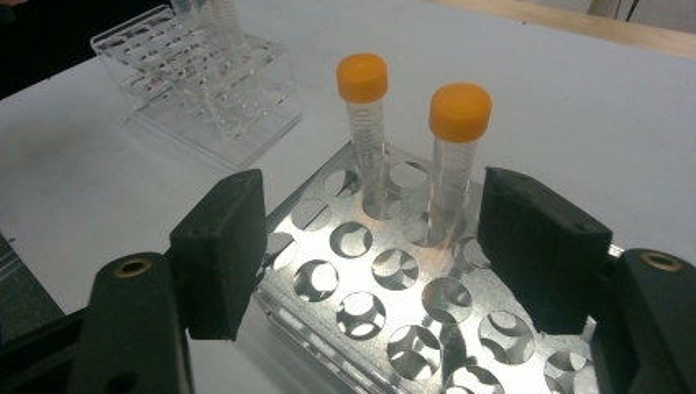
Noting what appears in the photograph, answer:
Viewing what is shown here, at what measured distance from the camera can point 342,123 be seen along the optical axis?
320 millimetres

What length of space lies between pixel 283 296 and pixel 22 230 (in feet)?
0.835

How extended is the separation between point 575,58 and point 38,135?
533 mm

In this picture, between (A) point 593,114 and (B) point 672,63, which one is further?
(B) point 672,63

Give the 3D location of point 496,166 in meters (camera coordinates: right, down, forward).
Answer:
(0.115, -0.023, 0.274)

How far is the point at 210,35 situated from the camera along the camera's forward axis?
11.21 inches

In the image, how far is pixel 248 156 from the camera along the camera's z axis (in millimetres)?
293

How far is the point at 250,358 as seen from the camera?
0.197 meters

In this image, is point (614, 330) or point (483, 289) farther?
point (483, 289)

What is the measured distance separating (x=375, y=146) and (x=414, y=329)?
0.085 metres

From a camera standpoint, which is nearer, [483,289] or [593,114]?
[483,289]

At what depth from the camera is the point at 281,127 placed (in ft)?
1.027

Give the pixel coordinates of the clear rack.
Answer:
[206, 77]

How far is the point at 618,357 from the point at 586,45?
1.352 ft

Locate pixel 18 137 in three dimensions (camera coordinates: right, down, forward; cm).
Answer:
(-31.6, -5.7, 34.1)

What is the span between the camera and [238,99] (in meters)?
0.280

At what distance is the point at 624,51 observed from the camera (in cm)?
35.9

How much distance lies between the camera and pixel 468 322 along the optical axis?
5.08 inches
